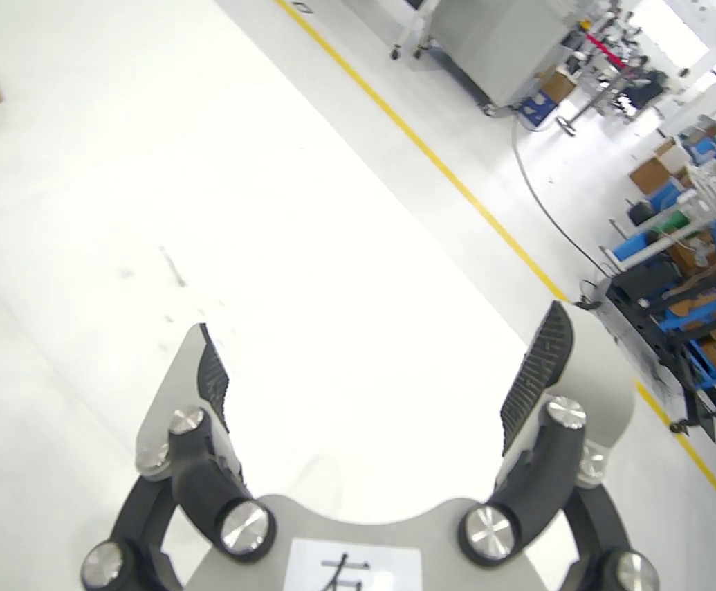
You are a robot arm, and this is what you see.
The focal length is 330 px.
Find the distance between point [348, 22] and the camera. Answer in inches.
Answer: Depth: 89.5 inches.
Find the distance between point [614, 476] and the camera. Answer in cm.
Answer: I'd say 146.0 centimetres.
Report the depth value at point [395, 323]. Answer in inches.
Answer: Maybe 13.8 inches.
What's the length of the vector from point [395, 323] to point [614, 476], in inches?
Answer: 71.5 inches or so.
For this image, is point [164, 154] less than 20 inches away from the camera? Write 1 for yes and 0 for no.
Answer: 1
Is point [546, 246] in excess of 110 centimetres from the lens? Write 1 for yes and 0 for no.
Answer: 1
